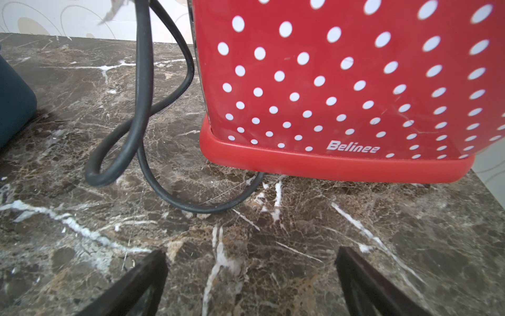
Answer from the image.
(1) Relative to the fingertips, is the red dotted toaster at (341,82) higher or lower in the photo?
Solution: Higher.
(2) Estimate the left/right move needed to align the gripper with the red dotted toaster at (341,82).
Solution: Right 5.2 cm.
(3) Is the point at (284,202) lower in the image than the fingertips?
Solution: No.
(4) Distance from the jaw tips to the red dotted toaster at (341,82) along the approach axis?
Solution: 5.1 cm.
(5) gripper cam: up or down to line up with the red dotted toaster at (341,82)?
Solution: Up.
